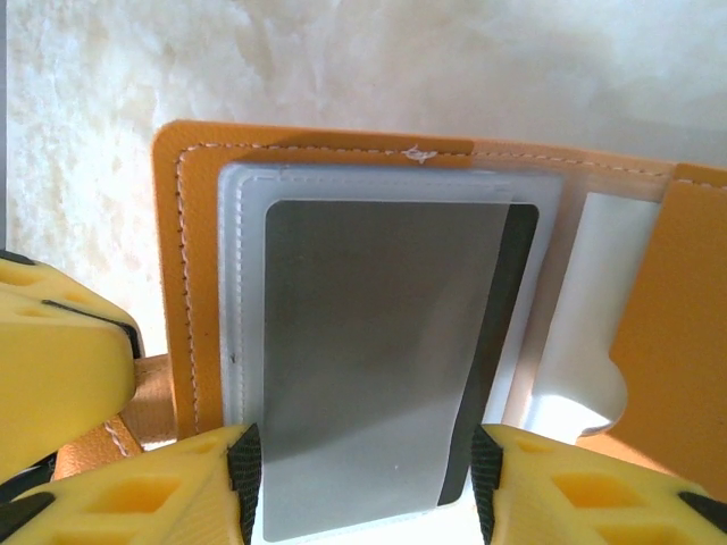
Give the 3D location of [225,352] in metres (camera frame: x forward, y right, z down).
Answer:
(0.082, -0.025, 0.014)

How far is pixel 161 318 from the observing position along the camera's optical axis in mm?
239

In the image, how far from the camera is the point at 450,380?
0.106 m

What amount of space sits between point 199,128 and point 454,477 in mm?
105

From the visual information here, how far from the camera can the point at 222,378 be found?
0.276ft

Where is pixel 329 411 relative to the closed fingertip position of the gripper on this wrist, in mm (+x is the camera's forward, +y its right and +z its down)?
(3, -8, -6)

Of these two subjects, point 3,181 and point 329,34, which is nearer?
point 329,34

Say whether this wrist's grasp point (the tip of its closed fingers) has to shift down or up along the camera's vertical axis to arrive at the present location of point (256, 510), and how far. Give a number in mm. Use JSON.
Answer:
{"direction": "down", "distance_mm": 18}

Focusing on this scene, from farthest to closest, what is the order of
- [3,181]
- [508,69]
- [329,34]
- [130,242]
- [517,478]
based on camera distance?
[3,181]
[130,242]
[329,34]
[508,69]
[517,478]

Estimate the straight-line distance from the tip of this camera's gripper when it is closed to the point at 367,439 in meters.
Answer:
0.011

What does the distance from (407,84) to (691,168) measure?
7.6cm

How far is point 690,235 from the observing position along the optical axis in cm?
8.6

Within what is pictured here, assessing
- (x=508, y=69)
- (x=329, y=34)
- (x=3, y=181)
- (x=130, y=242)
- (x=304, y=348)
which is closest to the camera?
(x=304, y=348)

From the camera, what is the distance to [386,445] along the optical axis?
0.350 feet

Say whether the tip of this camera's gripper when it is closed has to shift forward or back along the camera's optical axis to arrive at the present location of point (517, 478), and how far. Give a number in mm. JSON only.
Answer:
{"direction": "back", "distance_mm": 25}

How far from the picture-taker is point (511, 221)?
94 millimetres

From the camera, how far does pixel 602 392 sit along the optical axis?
0.342ft

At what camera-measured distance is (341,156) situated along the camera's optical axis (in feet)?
0.252

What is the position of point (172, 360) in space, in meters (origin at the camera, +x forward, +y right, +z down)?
(0.080, -0.034, 0.015)

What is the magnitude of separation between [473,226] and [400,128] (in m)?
0.055

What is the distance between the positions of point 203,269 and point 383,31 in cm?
9.7

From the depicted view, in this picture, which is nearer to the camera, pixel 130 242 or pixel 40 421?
pixel 40 421

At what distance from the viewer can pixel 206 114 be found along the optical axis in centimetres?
19.2

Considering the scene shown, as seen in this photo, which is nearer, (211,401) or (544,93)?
(211,401)

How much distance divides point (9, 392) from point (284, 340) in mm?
43

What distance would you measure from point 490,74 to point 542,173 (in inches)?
1.52

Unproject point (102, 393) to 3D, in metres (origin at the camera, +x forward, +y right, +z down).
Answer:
(0.076, -0.045, 0.020)
